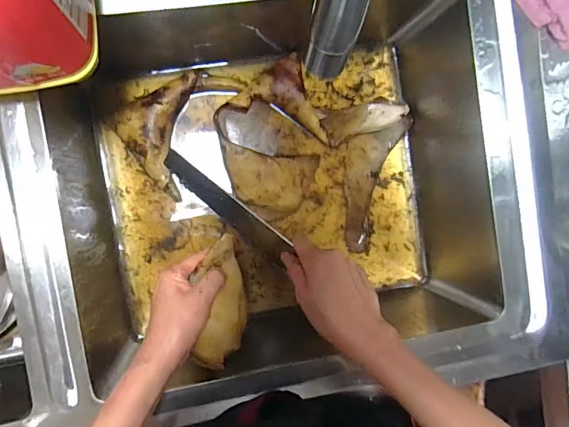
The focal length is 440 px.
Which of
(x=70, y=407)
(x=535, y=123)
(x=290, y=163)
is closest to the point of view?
(x=70, y=407)

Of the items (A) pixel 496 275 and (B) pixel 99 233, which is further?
(B) pixel 99 233

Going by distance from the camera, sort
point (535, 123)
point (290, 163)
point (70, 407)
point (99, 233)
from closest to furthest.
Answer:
point (70, 407), point (535, 123), point (99, 233), point (290, 163)

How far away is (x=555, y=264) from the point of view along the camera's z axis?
55.4 centimetres

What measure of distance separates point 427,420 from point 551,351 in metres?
0.279

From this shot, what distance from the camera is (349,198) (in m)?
0.731

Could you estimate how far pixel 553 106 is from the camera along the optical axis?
0.543m

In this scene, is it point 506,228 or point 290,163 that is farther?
point 290,163

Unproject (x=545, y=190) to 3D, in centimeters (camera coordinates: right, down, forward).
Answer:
(32.4, -2.9, 54.1)

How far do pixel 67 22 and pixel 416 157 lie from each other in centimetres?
55.2

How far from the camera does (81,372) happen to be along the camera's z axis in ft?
1.539

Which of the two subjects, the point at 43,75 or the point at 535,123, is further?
the point at 535,123

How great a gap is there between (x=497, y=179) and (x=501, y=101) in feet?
0.309

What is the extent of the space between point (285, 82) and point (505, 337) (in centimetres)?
46.4

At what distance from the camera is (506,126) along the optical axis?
0.531 meters

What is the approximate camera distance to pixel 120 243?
2.212 feet

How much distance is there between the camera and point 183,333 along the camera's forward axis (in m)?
0.407

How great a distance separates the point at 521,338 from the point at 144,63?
0.654 metres

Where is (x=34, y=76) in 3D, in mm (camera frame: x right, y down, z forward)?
(-219, -120, 383)

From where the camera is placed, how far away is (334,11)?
0.624 feet

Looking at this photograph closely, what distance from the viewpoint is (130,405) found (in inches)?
14.59

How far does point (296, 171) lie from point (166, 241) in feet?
0.775

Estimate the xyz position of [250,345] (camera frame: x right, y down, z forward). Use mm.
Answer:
(-53, 204, 674)
